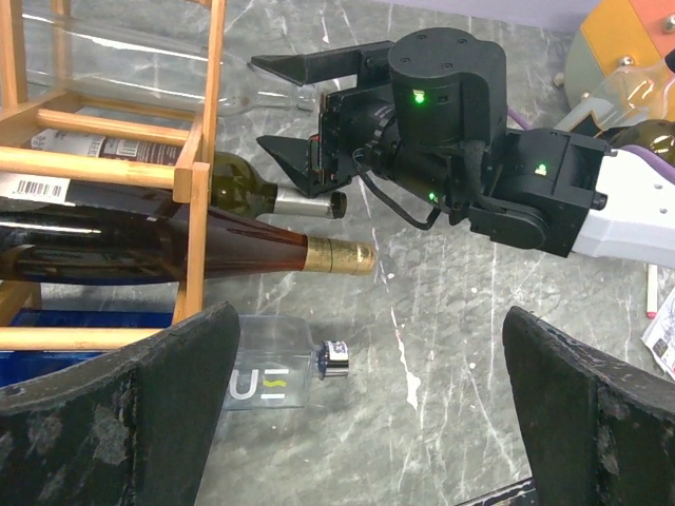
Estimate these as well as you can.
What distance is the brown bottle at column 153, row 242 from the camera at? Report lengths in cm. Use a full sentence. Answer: The camera depth at the brown bottle at column 153, row 242 is 30.3 cm.
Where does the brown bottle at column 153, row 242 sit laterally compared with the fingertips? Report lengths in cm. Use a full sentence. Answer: Lining my fingers up with the brown bottle at column 153, row 242 takes a sideways move of 15.2 cm to the left.
